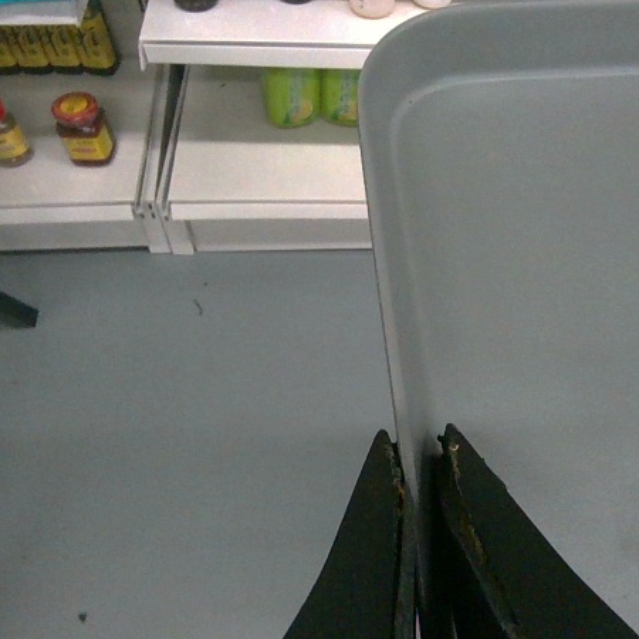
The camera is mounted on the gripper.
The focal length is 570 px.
With respect to the tray @ 582,166, the white shelf board @ 254,30 is positioned to the left in the frame.
direction to move the white shelf board @ 254,30 to reach the red-lidded jar, left or right: left
The vertical direction in the picture that takes the tray @ 582,166 to the white shelf board @ 254,30 is up.
In image terms, the vertical direction the white shelf board @ 254,30 must move to reach the red-lidded jar is down.
Pushing the white shelf board @ 254,30 to the tray @ 582,166 moves it, in depth from the camera, closer
With the red-lidded jar as reference, camera depth of the tray @ 582,166: closer.
